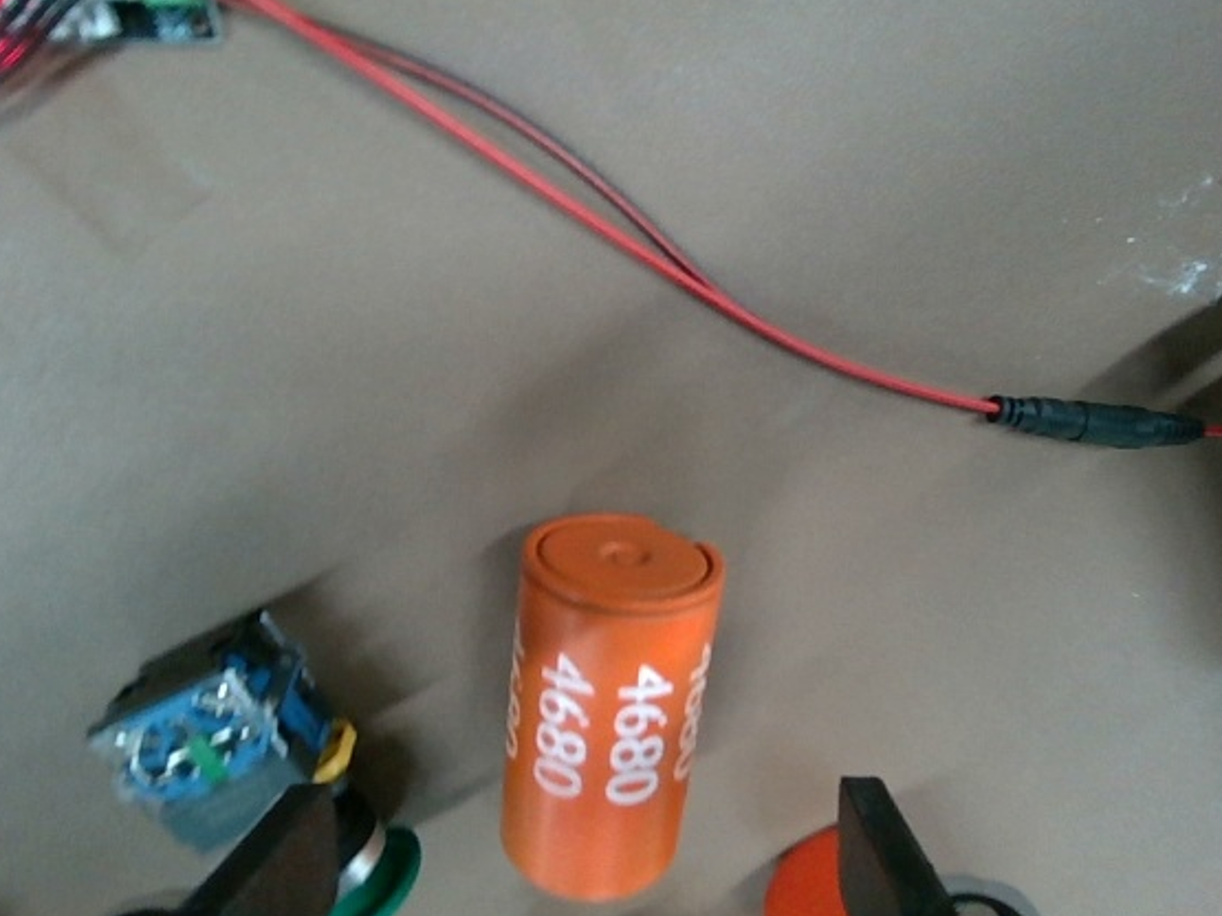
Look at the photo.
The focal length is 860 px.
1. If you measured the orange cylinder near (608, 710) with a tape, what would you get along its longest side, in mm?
about 88 mm
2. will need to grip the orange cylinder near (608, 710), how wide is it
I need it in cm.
about 4.1 cm
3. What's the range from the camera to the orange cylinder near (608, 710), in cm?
about 17.6 cm
